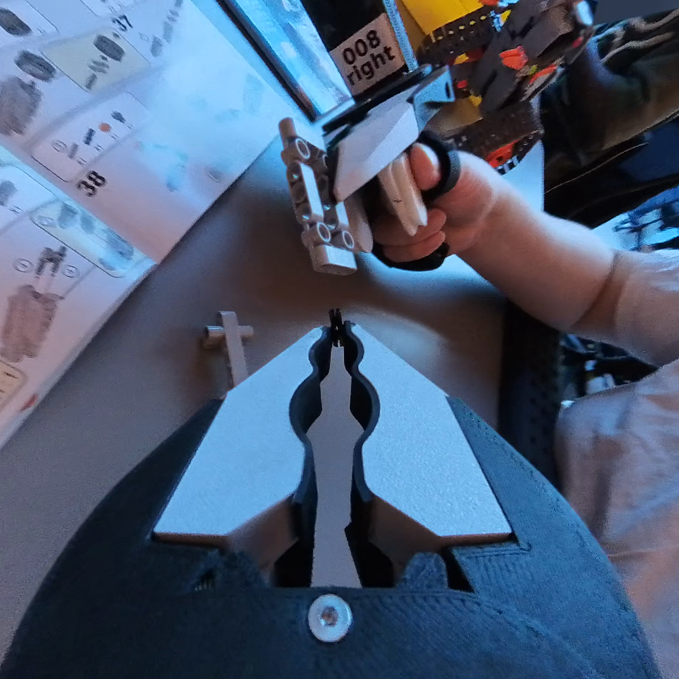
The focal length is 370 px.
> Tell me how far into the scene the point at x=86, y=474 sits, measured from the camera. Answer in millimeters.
That's 147 mm.
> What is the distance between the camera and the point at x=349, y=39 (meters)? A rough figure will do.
It's 0.24 m away.
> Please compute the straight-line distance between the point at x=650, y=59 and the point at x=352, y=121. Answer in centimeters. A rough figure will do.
About 100 cm.
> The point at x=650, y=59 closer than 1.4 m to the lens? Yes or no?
Yes
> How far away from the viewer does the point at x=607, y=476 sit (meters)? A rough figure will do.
0.30 m, roughly.
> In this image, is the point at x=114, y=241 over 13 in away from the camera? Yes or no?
No
